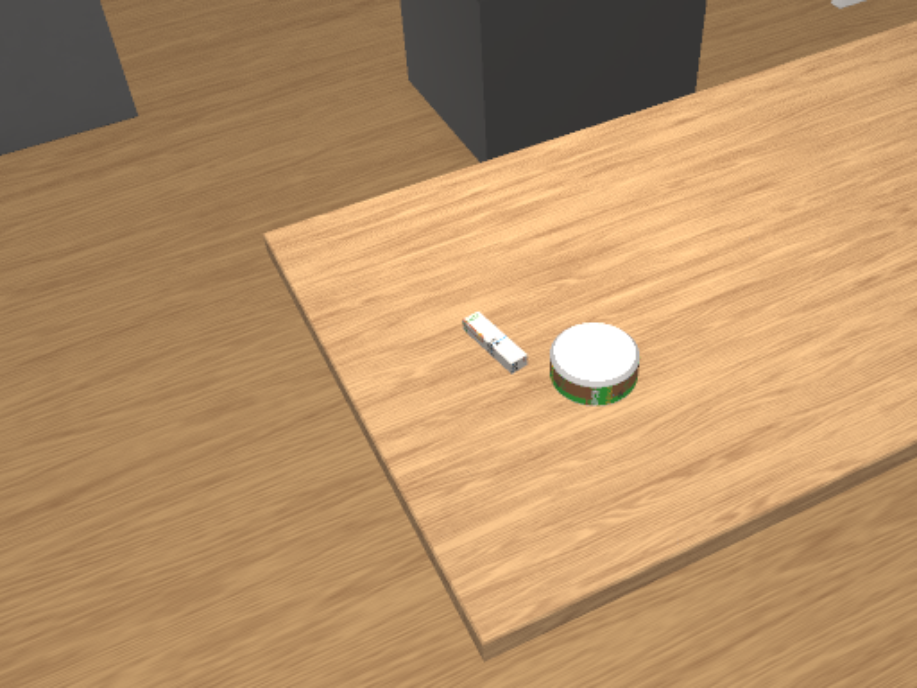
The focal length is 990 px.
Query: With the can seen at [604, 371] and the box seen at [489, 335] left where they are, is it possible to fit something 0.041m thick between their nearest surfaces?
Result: no
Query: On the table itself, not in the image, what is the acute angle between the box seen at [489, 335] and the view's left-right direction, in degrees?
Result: 54°
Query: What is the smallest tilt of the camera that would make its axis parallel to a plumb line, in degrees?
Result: 45°
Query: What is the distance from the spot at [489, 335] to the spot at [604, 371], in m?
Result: 0.130m
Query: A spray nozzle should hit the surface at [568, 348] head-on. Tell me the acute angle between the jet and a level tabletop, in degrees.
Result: 90°
